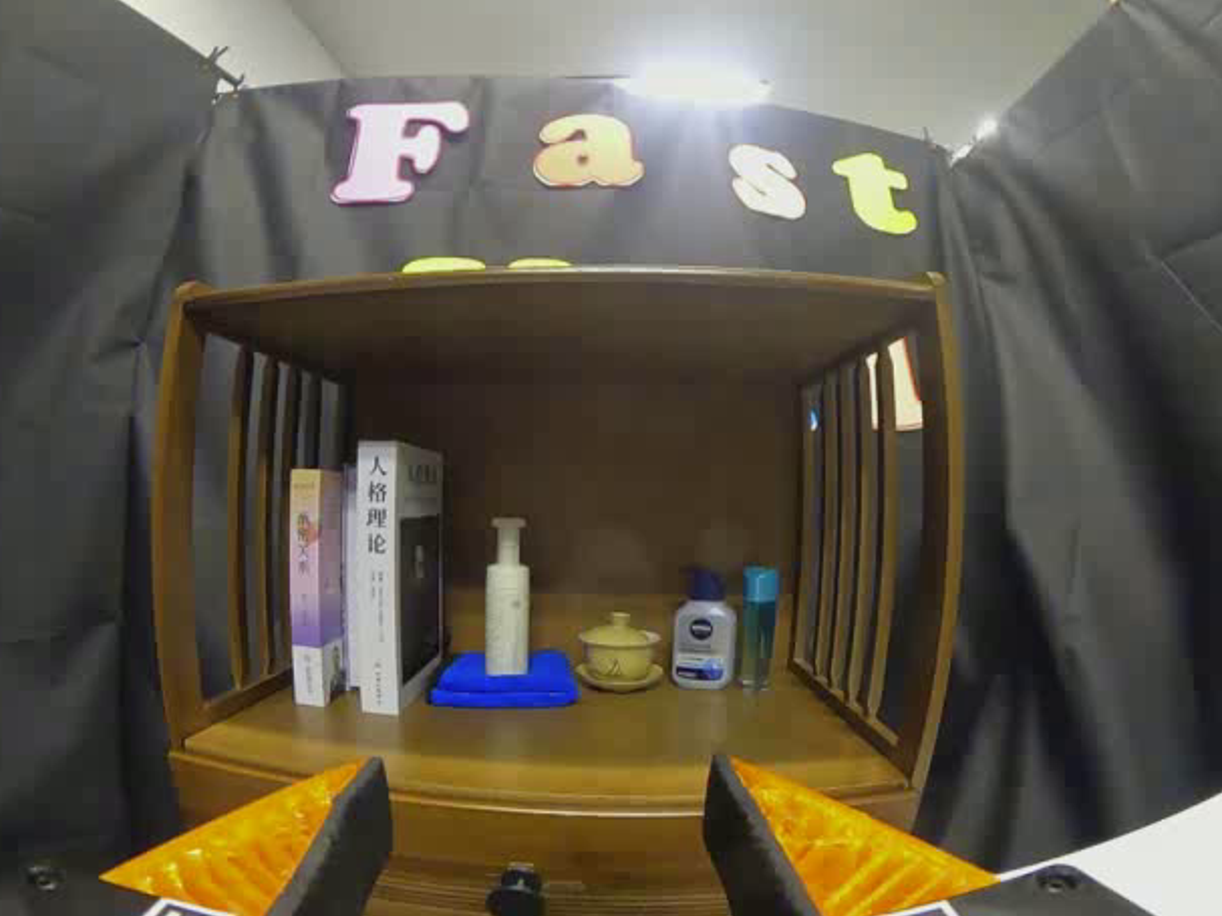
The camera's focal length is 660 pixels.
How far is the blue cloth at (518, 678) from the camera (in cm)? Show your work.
Physical span: about 12.4 cm
Edges: (437, 678), (574, 678)
Span in pixels = 574 - 437 = 137 px
Depth = focal length * physical span / span in pixels = 660 * 12.4 / 137 = 59.7 cm
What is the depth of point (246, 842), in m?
0.093
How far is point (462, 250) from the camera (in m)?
1.086
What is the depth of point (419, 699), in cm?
57.7
